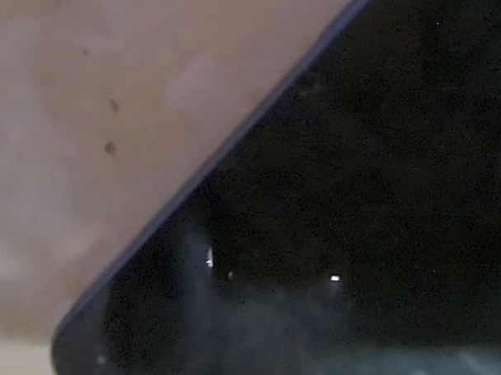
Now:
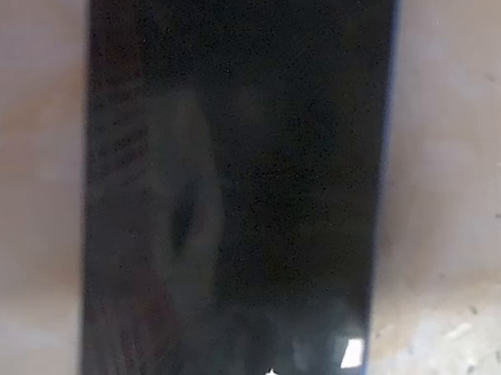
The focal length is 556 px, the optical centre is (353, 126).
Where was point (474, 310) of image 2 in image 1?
out of view
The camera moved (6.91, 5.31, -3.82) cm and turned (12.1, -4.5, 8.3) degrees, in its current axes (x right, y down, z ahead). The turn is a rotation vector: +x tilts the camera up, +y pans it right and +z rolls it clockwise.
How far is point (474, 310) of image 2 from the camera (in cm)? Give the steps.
Match in image 1: out of view, so can't triangulate
Estimated depth ~ 14.1 cm
